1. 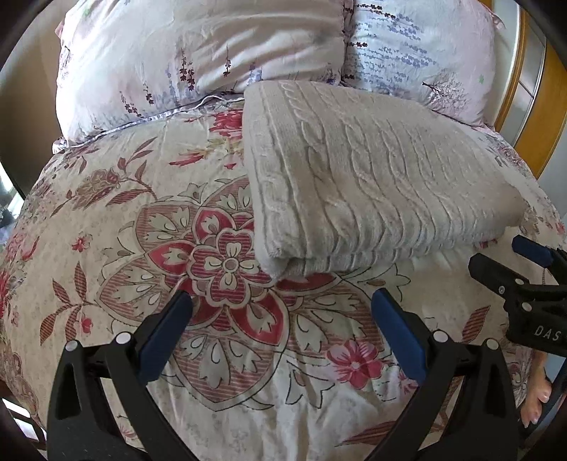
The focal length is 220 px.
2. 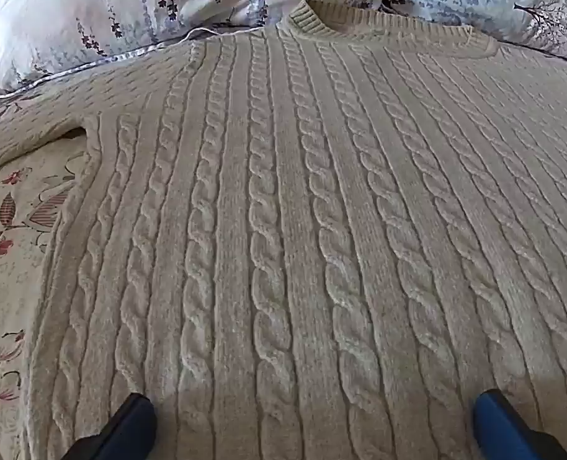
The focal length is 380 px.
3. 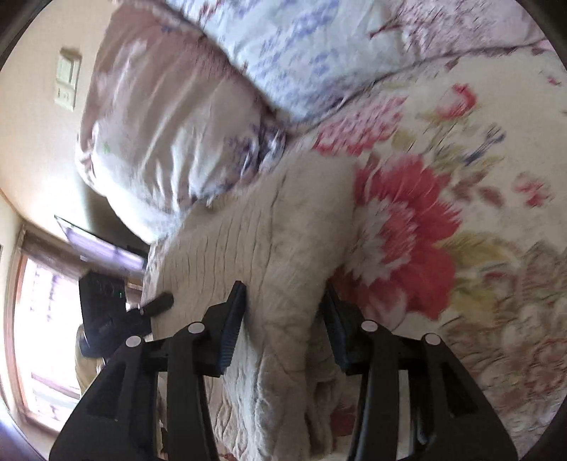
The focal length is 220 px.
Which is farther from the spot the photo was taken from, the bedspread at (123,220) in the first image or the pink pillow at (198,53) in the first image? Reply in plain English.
The more distant is the pink pillow.
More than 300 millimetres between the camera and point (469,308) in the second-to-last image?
no
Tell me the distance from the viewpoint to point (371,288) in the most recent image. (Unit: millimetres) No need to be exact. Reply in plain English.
Roughly 124 millimetres.
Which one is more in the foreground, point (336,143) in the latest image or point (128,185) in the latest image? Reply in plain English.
Point (336,143) in the latest image, I think.
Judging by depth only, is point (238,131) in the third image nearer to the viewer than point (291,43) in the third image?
no
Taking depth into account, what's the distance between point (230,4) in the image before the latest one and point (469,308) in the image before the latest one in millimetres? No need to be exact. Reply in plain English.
Around 383 millimetres.
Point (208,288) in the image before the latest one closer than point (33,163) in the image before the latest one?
yes
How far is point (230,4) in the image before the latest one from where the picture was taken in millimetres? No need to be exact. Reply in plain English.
Depth: 358 millimetres.
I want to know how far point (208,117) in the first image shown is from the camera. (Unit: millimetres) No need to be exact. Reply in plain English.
Roughly 250 millimetres.
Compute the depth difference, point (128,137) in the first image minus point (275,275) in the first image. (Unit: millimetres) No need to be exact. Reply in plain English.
Point (128,137) in the first image is 131 millimetres farther back.
